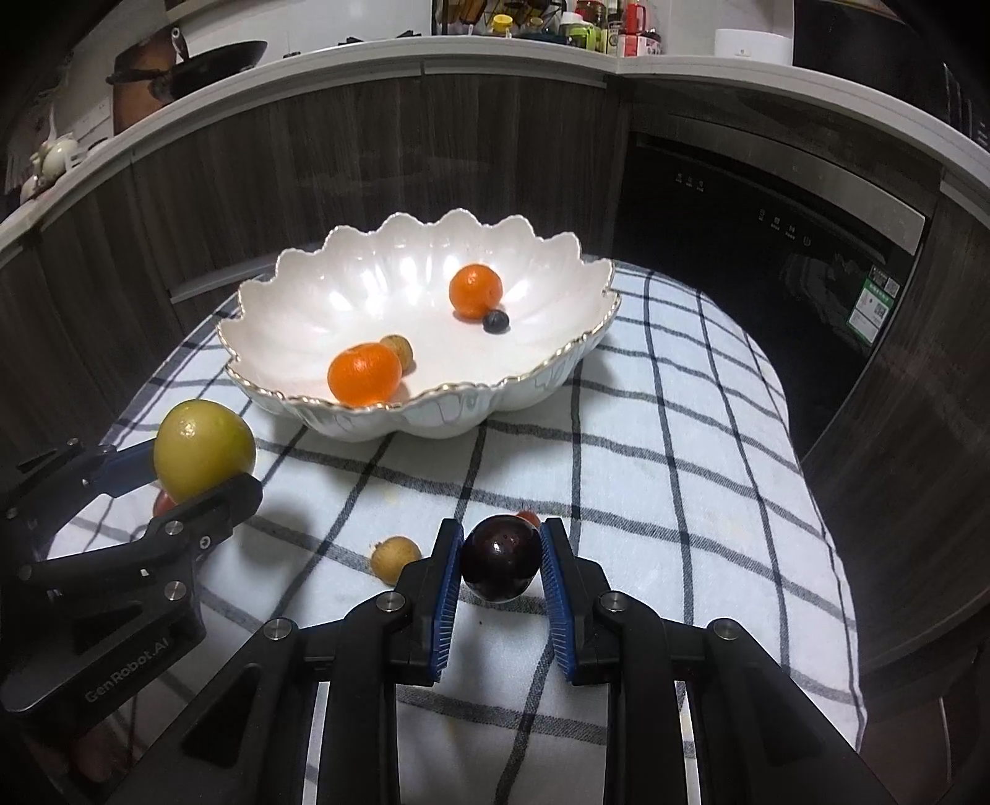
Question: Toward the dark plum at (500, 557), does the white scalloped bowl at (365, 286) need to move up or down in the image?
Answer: down

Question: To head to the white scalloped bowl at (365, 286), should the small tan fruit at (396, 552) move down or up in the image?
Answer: up

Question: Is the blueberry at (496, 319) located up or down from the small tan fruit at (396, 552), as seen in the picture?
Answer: up

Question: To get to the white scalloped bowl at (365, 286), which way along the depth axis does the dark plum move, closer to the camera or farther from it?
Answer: farther

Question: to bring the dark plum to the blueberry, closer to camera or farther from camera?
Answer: farther

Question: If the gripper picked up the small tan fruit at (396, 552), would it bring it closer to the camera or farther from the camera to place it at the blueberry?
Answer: farther

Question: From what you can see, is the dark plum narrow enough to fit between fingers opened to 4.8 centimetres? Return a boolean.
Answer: true

